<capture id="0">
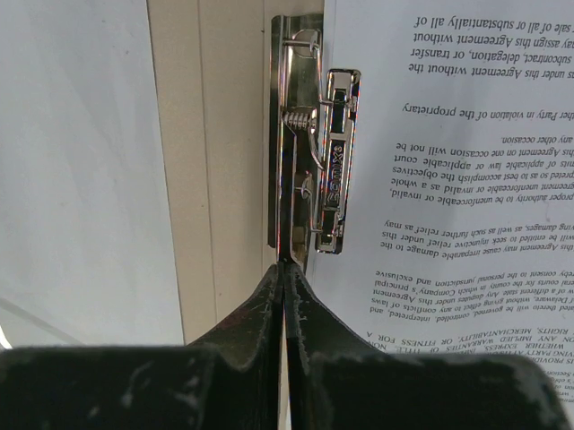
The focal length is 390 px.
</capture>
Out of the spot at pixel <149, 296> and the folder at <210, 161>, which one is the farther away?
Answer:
Between the spot at pixel <149, 296> and the folder at <210, 161>, the one lying at greater depth is the spot at pixel <149, 296>.
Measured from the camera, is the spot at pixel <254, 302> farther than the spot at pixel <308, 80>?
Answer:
no
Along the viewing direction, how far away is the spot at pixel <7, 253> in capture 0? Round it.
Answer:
The spot at pixel <7, 253> in capture 0 has a depth from the camera of 6 inches.
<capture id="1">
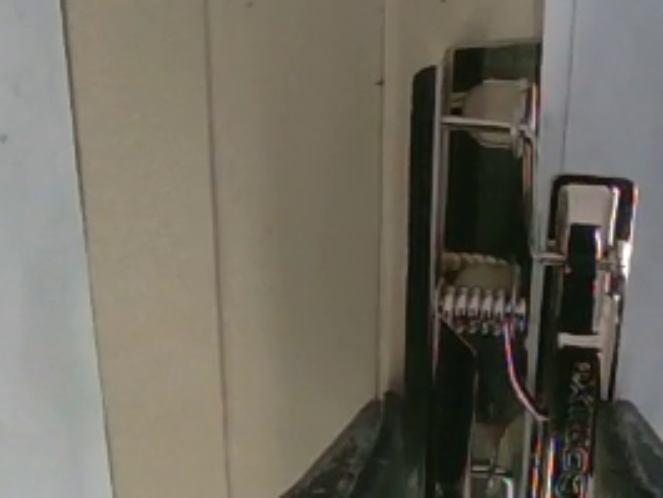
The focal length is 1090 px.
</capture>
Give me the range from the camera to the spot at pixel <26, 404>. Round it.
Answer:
The range from the camera to the spot at pixel <26, 404> is 6 inches.
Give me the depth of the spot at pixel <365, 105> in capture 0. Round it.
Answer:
The camera is separated from the spot at pixel <365, 105> in capture 0 by 5 inches.
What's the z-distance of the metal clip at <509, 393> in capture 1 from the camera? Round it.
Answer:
The metal clip at <509, 393> in capture 1 appears at a camera distance of 5 inches.
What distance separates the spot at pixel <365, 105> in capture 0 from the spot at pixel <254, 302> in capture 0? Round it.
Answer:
The vector from the spot at pixel <365, 105> in capture 0 to the spot at pixel <254, 302> in capture 0 has a length of 3 inches.
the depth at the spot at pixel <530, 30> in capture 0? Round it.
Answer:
The z-distance from the camera to the spot at pixel <530, 30> in capture 0 is 5 inches.
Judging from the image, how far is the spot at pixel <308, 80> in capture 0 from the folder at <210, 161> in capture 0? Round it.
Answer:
The spot at pixel <308, 80> in capture 0 and the folder at <210, 161> in capture 0 sit about 2 inches from each other.
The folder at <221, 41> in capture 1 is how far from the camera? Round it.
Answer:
The depth of the folder at <221, 41> in capture 1 is 5 inches.
